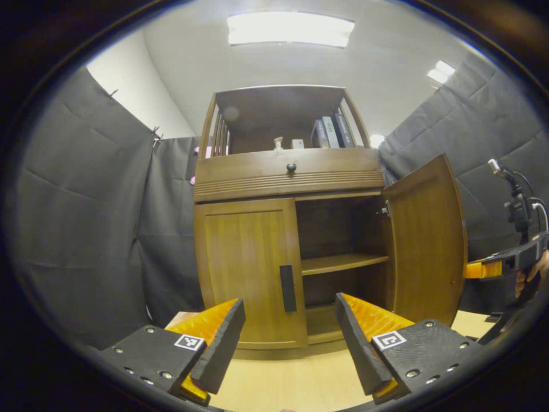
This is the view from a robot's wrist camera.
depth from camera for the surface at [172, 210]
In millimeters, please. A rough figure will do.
1114
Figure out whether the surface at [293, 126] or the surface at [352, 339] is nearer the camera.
surface at [352, 339]
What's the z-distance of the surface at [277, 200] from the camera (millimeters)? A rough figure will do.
526
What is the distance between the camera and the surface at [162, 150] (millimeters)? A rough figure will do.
1258
